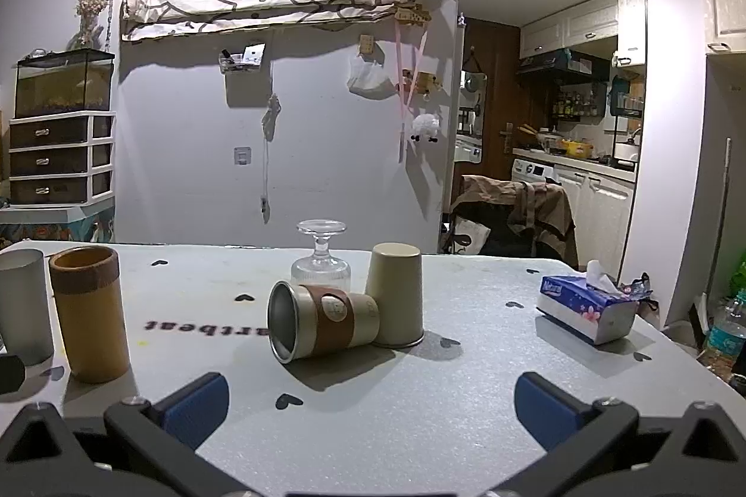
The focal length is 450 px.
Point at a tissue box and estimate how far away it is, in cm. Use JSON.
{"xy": [598, 316], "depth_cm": 49.0}
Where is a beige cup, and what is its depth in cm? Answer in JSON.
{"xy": [307, 319], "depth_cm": 41.1}
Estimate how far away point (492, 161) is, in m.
3.34
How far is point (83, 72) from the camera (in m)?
1.01
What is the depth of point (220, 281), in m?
0.63
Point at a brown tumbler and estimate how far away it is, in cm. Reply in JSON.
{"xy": [86, 275], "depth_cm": 32.5}
